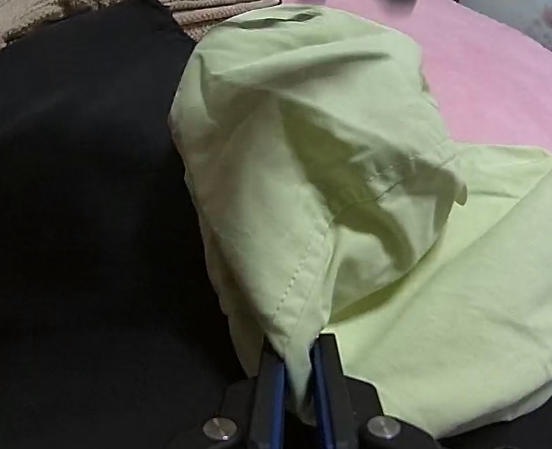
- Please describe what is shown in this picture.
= A gripper is holding a bunched piece of light green cloth, with black fabric to the left and a pink surface behind it.
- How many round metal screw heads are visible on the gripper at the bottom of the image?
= There are two round metal screw heads visible.
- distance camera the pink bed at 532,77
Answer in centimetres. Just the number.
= 62.6
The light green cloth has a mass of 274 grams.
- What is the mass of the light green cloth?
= 274 grams
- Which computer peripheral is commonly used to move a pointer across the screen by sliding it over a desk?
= A mouse
